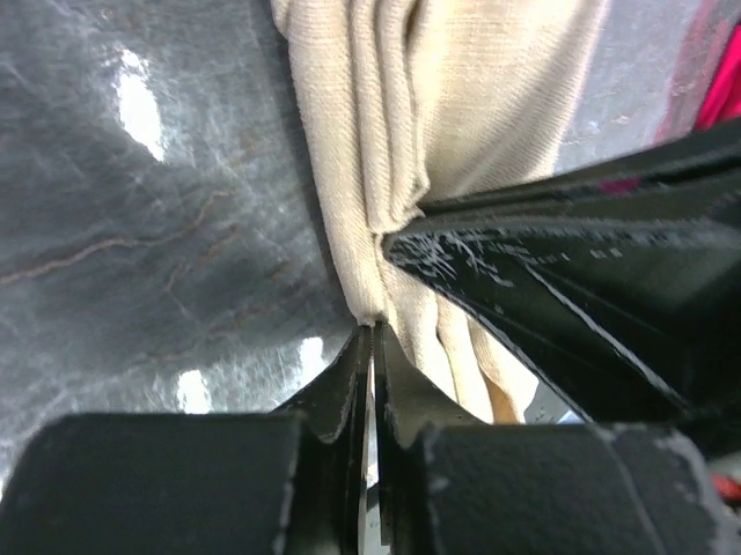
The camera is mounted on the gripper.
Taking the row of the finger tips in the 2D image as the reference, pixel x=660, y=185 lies above it.
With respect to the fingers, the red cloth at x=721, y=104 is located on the right.
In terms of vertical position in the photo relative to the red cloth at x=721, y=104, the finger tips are further down.
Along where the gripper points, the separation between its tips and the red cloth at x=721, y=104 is 8 in.
